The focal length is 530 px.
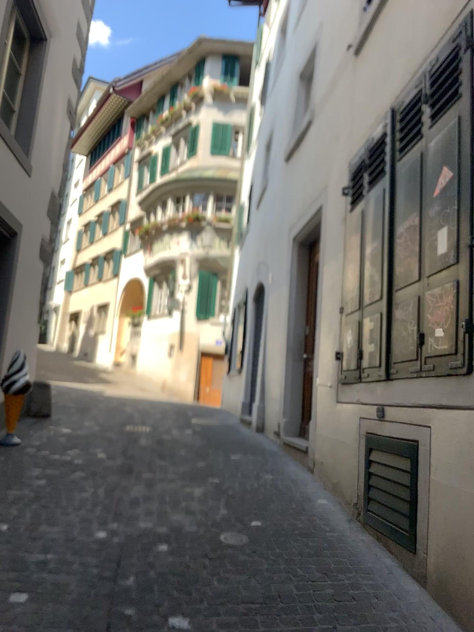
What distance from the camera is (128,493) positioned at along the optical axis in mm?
4164

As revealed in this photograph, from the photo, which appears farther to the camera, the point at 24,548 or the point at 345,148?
the point at 345,148

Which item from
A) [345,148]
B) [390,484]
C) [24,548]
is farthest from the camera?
[345,148]

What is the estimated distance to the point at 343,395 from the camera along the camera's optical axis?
4.47 m

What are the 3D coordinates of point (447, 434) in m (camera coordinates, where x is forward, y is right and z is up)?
(2.76, 1.09, -0.63)

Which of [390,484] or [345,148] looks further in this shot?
[345,148]

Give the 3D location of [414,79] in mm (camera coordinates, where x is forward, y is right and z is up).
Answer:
(3615, 1208, 1607)

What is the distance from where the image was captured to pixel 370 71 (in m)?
4.52

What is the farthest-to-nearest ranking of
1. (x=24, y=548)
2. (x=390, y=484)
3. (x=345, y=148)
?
(x=345, y=148) → (x=390, y=484) → (x=24, y=548)

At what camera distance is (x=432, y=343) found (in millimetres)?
3002

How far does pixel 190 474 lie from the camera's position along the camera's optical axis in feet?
15.9

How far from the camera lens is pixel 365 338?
4.06 metres

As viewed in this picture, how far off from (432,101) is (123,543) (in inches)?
130

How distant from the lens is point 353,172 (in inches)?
185

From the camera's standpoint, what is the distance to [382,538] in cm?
341

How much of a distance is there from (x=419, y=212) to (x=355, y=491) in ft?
6.90

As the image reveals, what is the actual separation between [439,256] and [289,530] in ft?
6.71

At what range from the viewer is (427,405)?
9.92ft

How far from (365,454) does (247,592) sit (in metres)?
1.53

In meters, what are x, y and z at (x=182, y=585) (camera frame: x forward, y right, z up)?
(2.76, -0.29, -1.41)

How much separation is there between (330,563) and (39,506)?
6.61ft

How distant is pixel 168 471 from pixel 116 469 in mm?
468
